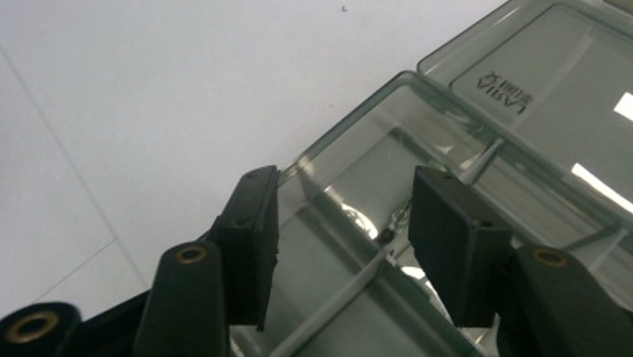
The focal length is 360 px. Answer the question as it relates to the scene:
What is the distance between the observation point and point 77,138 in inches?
8.10

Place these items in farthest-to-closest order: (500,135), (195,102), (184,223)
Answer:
(195,102) → (184,223) → (500,135)

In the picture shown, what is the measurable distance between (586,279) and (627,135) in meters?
0.156

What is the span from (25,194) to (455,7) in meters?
0.273

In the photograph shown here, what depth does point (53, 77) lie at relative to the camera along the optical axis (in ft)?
0.746

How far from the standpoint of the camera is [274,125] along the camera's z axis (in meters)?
0.196

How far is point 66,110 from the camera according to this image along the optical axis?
0.215 metres

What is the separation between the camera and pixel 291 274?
0.161 m

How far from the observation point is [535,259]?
2.68 inches

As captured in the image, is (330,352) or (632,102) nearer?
(330,352)

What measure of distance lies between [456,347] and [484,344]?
11mm

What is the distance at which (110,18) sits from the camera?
0.244 m

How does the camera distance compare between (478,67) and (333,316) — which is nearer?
(333,316)

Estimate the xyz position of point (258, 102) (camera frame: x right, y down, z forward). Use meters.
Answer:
(-0.033, -0.044, 0.204)

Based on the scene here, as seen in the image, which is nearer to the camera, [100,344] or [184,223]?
[100,344]

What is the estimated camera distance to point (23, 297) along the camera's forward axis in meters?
0.170

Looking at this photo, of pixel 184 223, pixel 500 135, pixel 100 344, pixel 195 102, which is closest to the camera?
pixel 100 344

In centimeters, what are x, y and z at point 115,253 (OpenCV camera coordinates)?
(-10.0, 3.7, 17.5)

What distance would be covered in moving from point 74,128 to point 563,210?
0.264m

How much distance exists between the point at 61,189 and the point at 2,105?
8.4 cm

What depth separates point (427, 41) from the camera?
210 millimetres

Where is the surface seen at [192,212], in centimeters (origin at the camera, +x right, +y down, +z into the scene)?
(-6.3, 1.7, 18.0)

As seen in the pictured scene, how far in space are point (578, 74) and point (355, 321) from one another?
173mm
